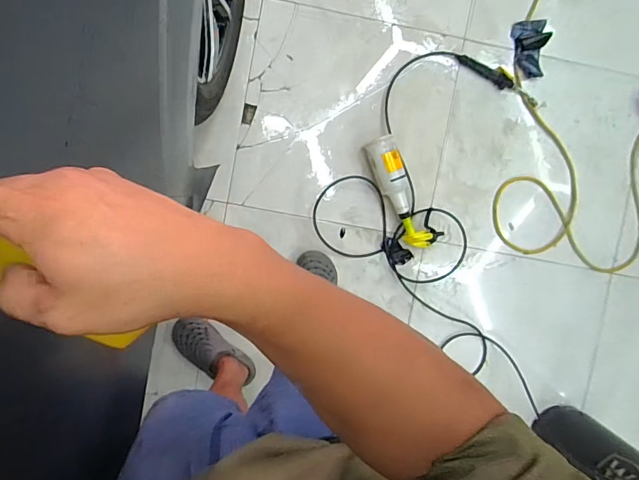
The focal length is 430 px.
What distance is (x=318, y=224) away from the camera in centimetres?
127.1

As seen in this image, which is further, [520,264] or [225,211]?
[520,264]

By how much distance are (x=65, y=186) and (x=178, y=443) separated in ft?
1.74

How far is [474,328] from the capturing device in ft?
4.36

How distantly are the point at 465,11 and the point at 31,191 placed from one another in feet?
4.45

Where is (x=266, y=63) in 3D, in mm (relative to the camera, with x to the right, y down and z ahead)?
(-155, -517, 1221)

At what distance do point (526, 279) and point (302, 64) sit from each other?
970mm

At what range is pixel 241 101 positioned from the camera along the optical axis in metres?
1.22

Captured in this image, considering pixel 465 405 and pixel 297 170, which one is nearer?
pixel 465 405

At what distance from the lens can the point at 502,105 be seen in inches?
51.13

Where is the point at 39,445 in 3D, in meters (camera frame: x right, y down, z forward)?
(-0.357, 0.260, 0.544)

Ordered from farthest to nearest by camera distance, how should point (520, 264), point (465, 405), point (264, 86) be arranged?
point (520, 264) → point (264, 86) → point (465, 405)

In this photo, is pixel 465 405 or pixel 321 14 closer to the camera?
pixel 465 405

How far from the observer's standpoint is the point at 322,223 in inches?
50.19

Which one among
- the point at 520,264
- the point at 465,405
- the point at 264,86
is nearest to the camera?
the point at 465,405

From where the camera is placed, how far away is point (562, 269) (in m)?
1.33

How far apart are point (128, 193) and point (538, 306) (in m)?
1.47

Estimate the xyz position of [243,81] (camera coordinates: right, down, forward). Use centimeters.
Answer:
(-22.1, -46.2, 121.2)

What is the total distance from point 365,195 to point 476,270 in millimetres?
489

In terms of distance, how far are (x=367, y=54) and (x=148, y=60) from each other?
1.00 m

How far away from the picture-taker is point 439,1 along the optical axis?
124.1 centimetres

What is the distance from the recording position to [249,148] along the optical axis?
1238 millimetres

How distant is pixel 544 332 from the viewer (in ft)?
4.73
